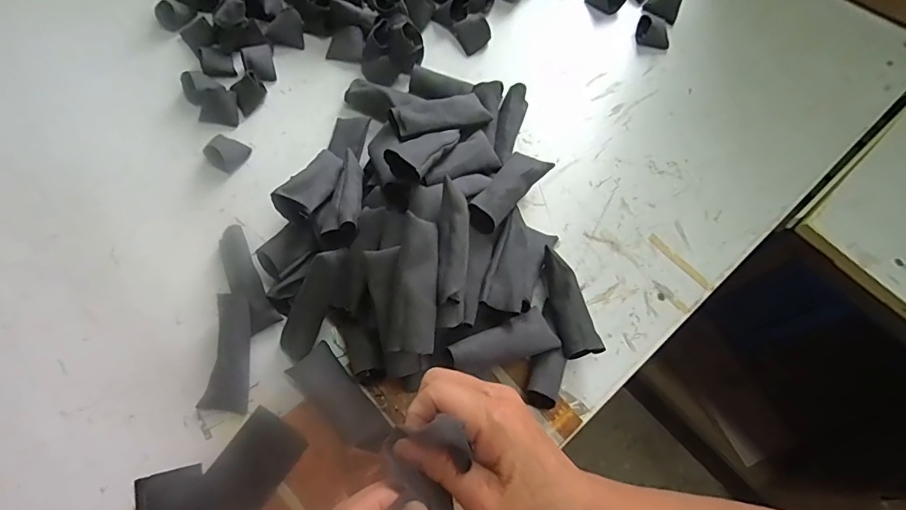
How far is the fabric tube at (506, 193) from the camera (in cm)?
44.6
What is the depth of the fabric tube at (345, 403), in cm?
42.2
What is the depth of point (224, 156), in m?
0.498
